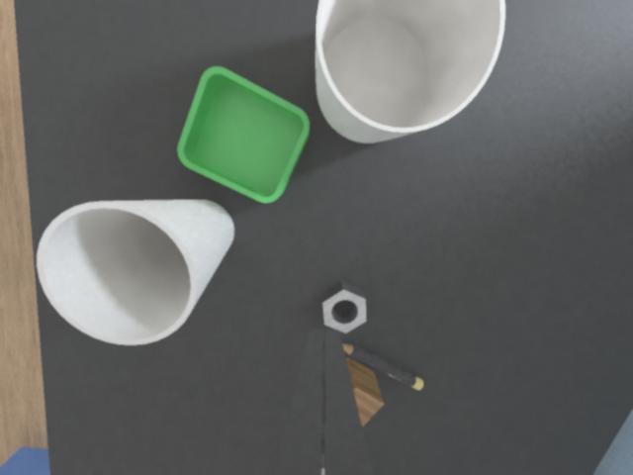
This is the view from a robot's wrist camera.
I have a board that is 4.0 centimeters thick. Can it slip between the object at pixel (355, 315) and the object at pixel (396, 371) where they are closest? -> No
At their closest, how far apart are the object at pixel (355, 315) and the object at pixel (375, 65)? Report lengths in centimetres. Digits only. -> 12.5
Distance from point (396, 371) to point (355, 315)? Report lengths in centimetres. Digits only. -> 8.3
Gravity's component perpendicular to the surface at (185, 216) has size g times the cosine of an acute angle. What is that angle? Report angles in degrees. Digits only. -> 84
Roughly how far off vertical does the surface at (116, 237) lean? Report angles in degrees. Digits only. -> 6
